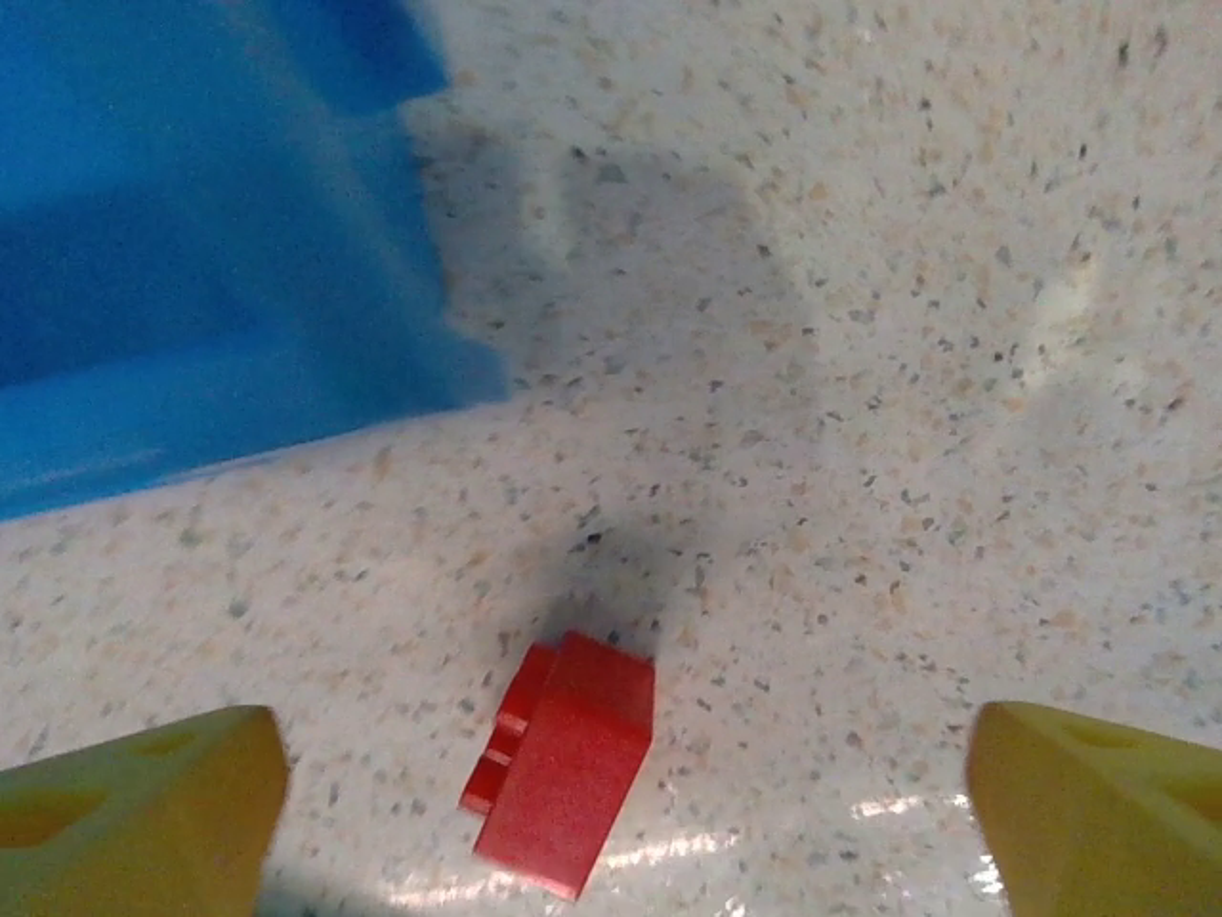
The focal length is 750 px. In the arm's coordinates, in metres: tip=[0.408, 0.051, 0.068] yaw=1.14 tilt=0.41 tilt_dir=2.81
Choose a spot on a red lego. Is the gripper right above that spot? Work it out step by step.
Red lego: pixel (569, 740)
Going straight down, the gripper lands at: (635, 628)
Gap right in the picture ≈ -0.011 m
Gap up in the picture ≈ -0.010 m
Picture right, in the arm's axes = (cos(yaw), sin(yaw)) = (cos(1.14), sin(1.14)) = (0.418, 0.909)
Picture up, in the arm's axes = (-sin(yaw), cos(yaw)) = (-0.909, 0.418)
Move = gap right × picture right + gap up × picture up = -0.011 × (0.418, 0.909) + (-0.010) × (-0.909, 0.418) = (0.004, -0.014) m
Goal = tip + move = (0.408, 0.051) + (0.004, -0.014) = (0.412, 0.037) m
Distance to move = √(0.004² + (-0.014)²) = 0.015 m
Lined up (within 0.02 m)? 0.015 < 0.02, so yes
